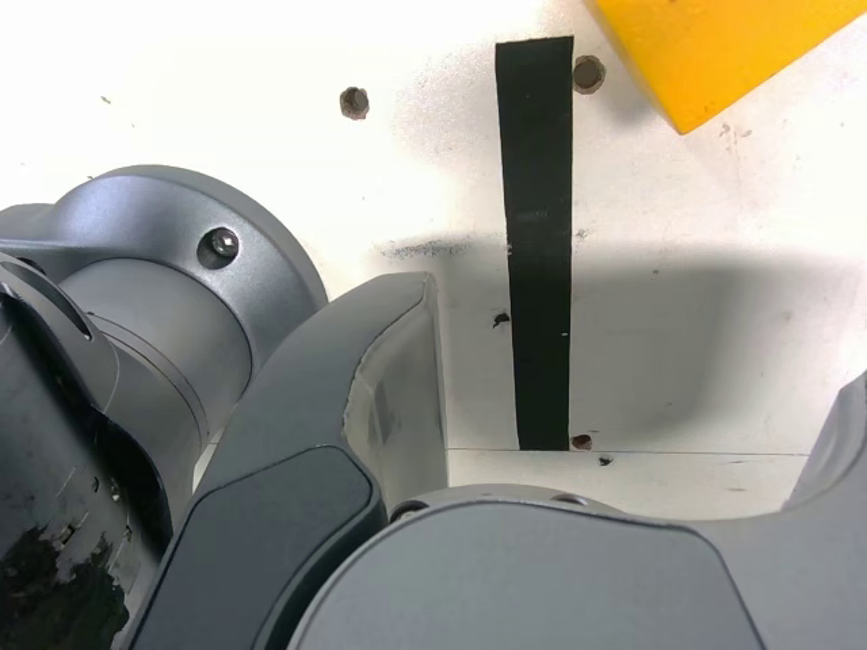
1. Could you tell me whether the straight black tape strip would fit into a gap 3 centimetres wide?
Yes
